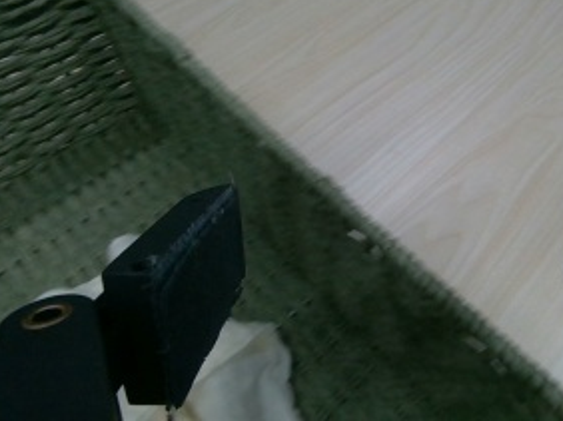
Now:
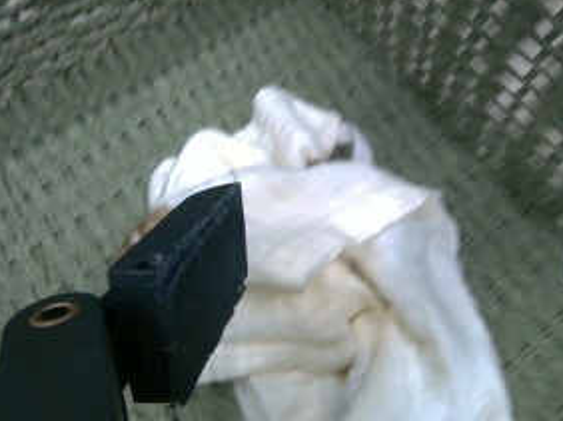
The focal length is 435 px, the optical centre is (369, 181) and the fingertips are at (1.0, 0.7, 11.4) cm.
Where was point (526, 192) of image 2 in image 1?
[348, 316]
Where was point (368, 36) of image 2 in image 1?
[219, 179]
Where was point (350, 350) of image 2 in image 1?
out of view
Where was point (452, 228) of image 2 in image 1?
[285, 356]
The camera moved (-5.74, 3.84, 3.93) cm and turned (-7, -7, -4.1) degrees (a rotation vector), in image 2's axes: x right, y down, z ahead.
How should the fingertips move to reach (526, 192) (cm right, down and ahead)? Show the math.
In image 1: (348, 316)
Lens distortion: small
With the camera's turn undone = (348, 316) rotated by (7, 7, 4.1) degrees = (394, 260)
Parallax in x = 394 - 526 = -132 px
Pixels from centre = 394 - 369 = 25 px
Depth = (focal length * move right - pixels from centre * move ahead) / parallax = (435 * (-5.74) - 25 * 3.93) / (-132) = (-2496.9 - 98.25) / (-132) = -2595.15 / (-132) = 19.7 cm
Right of the camera = (x - centre x) * depth / focal length = (526 - 369) * 19.7 / 435 = 7.1 cm
Down from the camera = (y - centre y) * depth / focal length = (192 - 181) * 19.7 / 435 = 0.5 cm
From the fingertips = (right, down, depth) - fingertips = (7.1, 0.5, 19.7) - (1.0, 0.7, 11.4) = (6.1, -0.2, 8.3) cm
Between the fingers? no
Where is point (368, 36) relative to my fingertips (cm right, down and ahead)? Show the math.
In image 1: (219, 179)
Lens distortion: small
With the camera's turn undone = (219, 179) rotated by (7, 7, 4.1) degrees = (278, 118)
Parallax in x = 278 - 368 = -90 px
Pixels from centre = 278 - 369 = -91 px
Depth = (focal length * move right - pixels from centre * move ahead) / parallax = (435 * (-5.74) - (-91) * 3.93) / (-90) = (-2496.9 - (-357.63)) / (-90) = -2139.27 / (-90) = 23.8 cm
Right of the camera = (x - centre x) * depth / focal length = (368 - 369) * 23.8 / 435 = -0.1 cm
Down from the camera = (y - centre y) * depth / focal length = (36 - 181) * 23.8 / 435 = -7.9 cm
From the fingertips = (right, down, depth) - fingertips = (-0.1, -7.9, 23.8) - (1.0, 0.7, 11.4) = (-1.1, -8.6, 12.4) cm
Between the fingers? no
